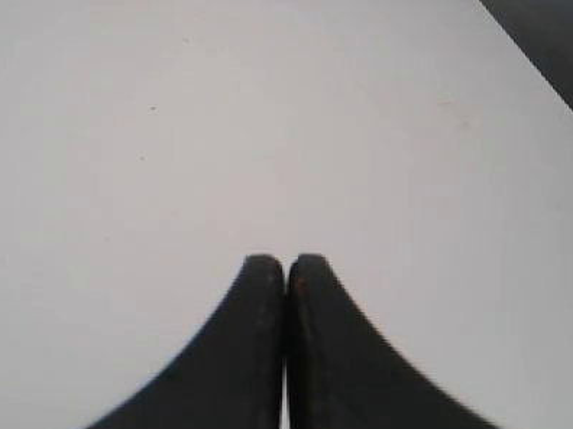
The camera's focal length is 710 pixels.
Input: what is distance between the surface at column 414, row 15 and the surface at column 410, row 98
Output: 16.4 centimeters.
Input: What's the distance from my viewpoint to the surface at column 414, row 15?
Output: 64.5 centimeters.
Input: Is the surface at column 206, row 146 nearer the camera than the surface at column 285, row 296 is? Write 1 for yes and 0 for no.
Output: 0
Input: Could you work out the distance between the surface at column 206, row 146 and the surface at column 365, row 156?
Output: 10.4 centimeters.
Input: how far between the surface at column 430, row 74 and the surface at column 285, row 296
Output: 47.4 centimeters.
Input: Would you say the surface at column 365, row 156 sits under 20 centimeters away from the camera? Write 1 for yes and 0 for no.
Output: 0
Input: Report the depth value at the surface at column 430, row 74.
Output: 54.8 centimeters.
Input: Could you estimate how far the surface at column 308, row 96 is from the camera?
Output: 52.0 centimeters.
